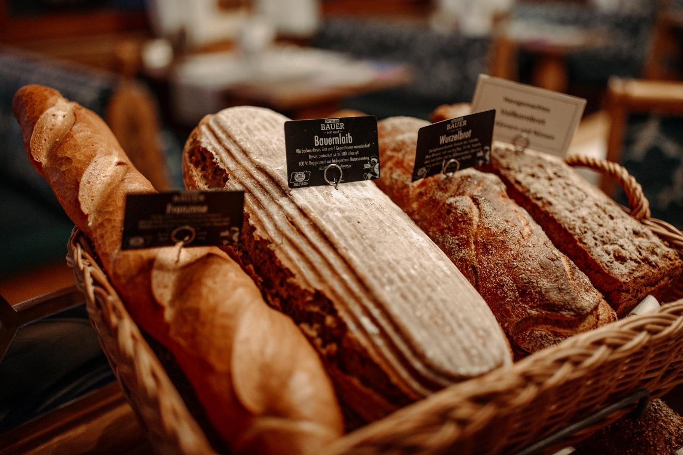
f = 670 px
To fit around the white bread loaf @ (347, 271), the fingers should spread 12 cm.
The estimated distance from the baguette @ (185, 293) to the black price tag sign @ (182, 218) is 6 cm.
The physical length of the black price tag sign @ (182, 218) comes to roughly 9 cm.
